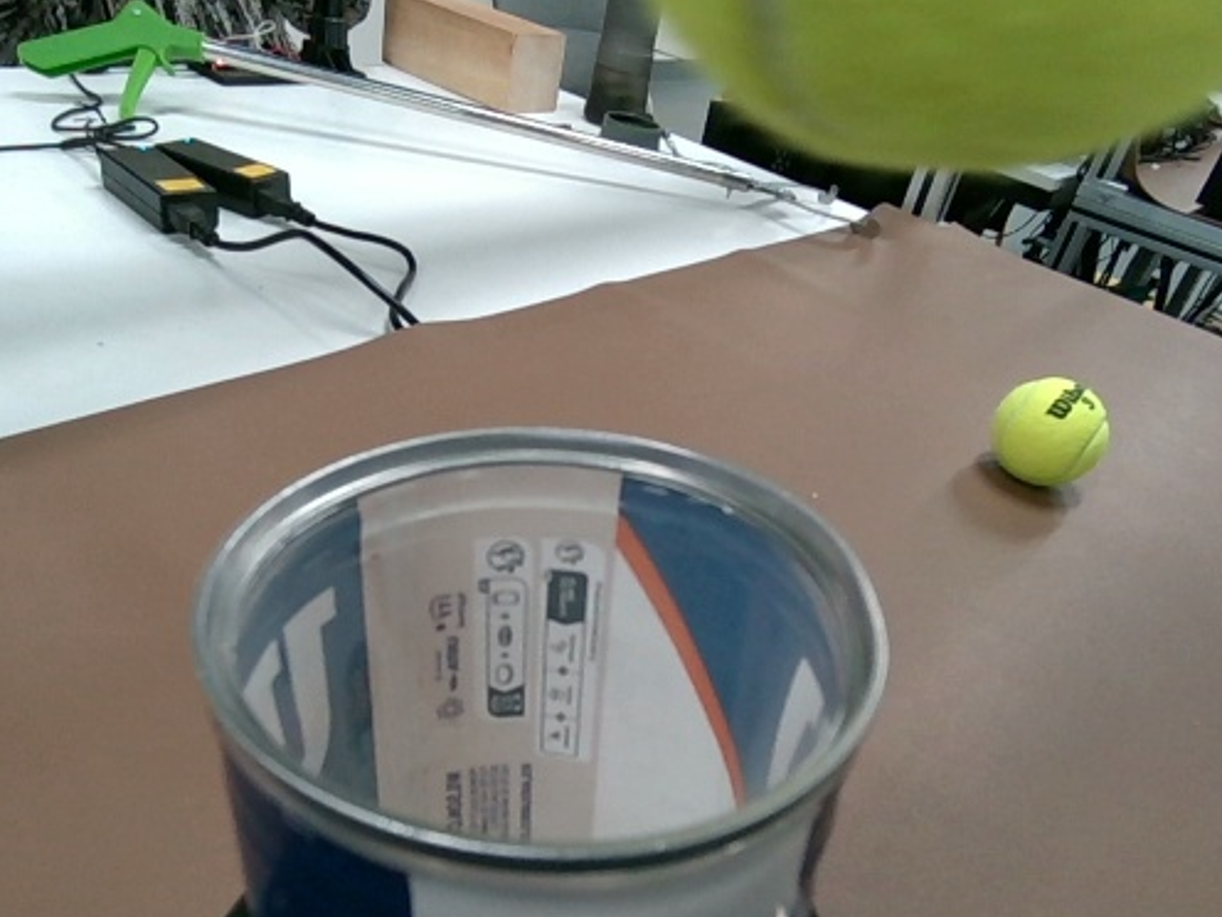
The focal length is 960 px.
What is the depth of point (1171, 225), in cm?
146.7
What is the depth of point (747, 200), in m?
1.055
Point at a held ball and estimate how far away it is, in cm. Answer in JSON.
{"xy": [984, 55], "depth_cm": 16.6}
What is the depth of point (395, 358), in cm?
59.5
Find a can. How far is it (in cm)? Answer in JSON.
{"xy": [540, 770], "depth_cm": 18.2}
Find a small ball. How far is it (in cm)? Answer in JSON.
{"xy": [1050, 430], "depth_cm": 58.4}
